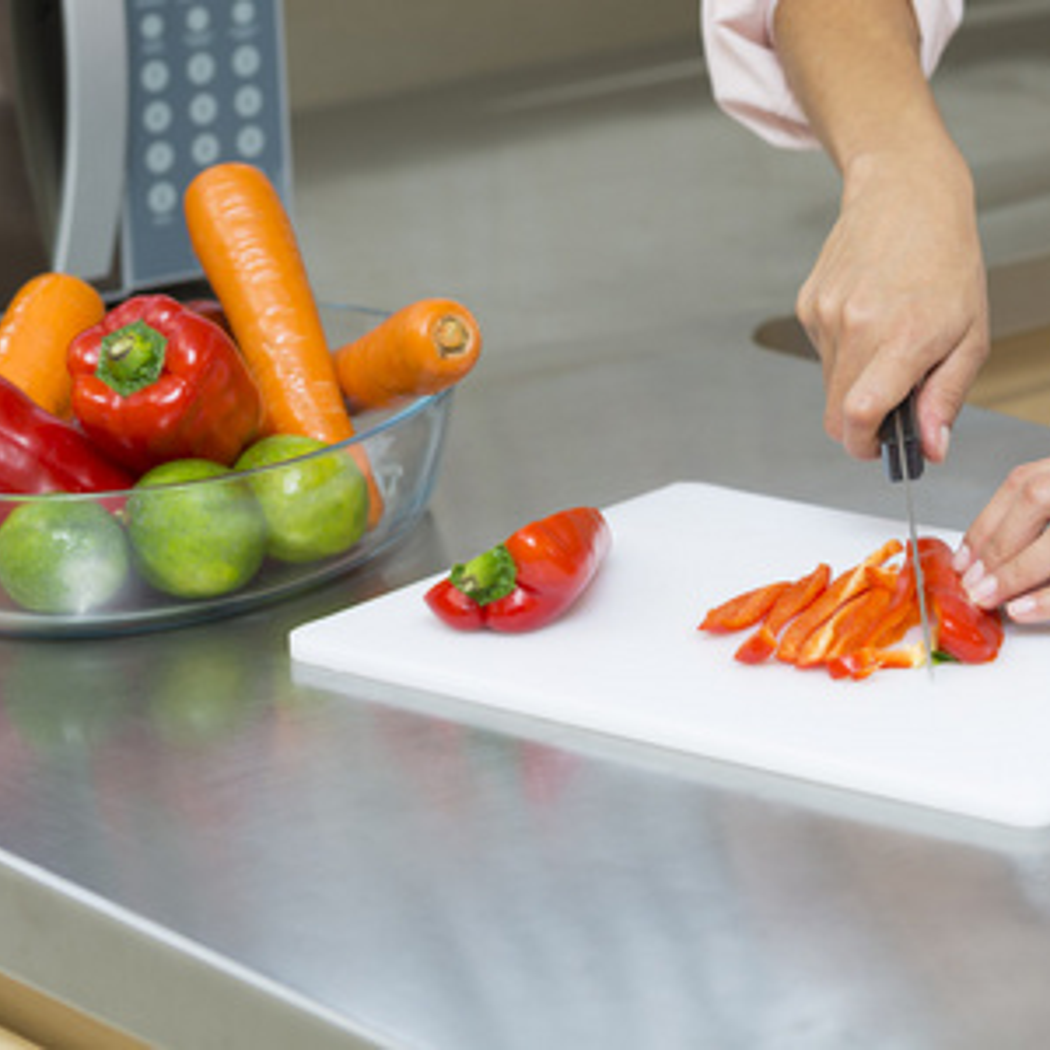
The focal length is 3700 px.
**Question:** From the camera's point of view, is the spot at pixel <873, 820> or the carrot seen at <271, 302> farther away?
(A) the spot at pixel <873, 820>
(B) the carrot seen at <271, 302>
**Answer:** B

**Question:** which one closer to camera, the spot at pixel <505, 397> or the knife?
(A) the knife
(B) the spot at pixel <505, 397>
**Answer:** A

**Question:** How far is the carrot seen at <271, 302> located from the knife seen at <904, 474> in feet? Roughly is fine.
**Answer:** 1 foot

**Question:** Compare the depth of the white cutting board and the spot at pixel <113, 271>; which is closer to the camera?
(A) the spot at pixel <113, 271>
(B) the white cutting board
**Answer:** B

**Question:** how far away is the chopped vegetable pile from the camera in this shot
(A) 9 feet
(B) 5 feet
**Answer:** B

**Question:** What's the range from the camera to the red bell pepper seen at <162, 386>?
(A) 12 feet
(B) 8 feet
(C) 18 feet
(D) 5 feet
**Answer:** D

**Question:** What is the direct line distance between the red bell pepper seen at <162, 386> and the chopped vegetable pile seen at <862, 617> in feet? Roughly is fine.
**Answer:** 1 foot

